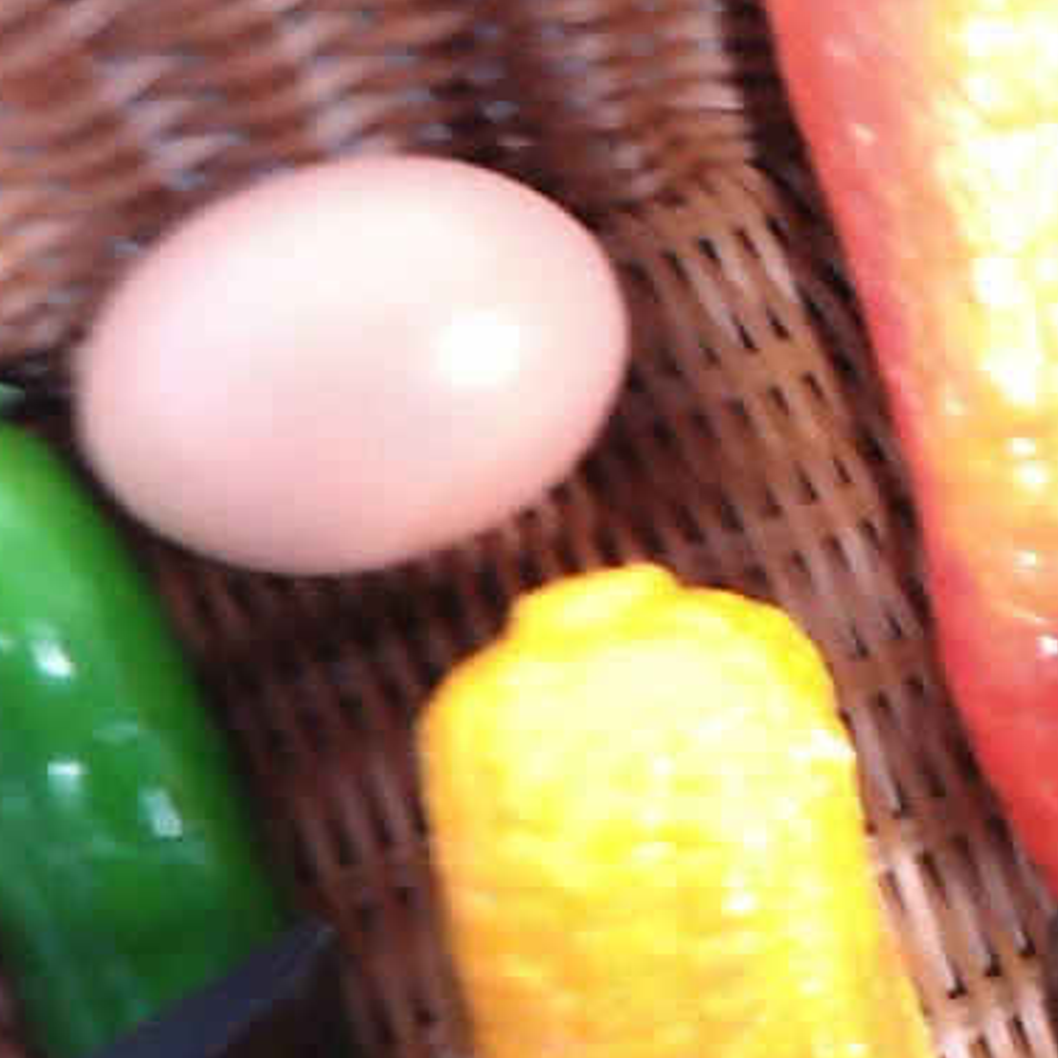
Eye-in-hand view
Q1. Quick check: width of the egg? A rough figure will do. Reply in plain English.
A1. Looks like 42 mm.

Q2. How long is the egg physically? A rough figure will do. Reply in plain English.
A2. Roughly 61 mm at its longest.

Q3. how far is the green pepper at (18,697) from the corn at (677,949) in real life
A rough figure will do. Reply in plain English.
A3. 74 mm

